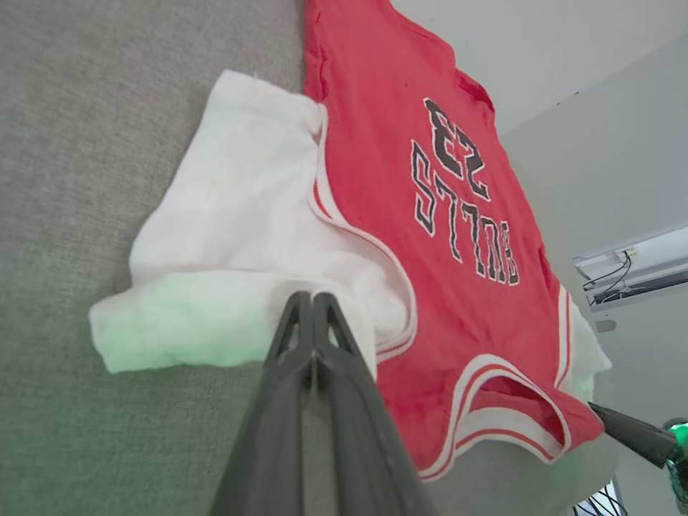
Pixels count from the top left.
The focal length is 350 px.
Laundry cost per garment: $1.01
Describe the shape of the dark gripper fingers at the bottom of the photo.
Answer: long and tapered
I'd like the distance from the camera to the spot at (x=645, y=107). Use centimeters. No need to be exact.
Answer: 85
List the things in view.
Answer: red jersey, white cloth, grey fabric surface, dark gripper fingers, another dark gripper, cables
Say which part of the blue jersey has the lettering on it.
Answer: The jersey is red, not blue, and the lettering is on its chest.
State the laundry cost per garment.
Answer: $1.01
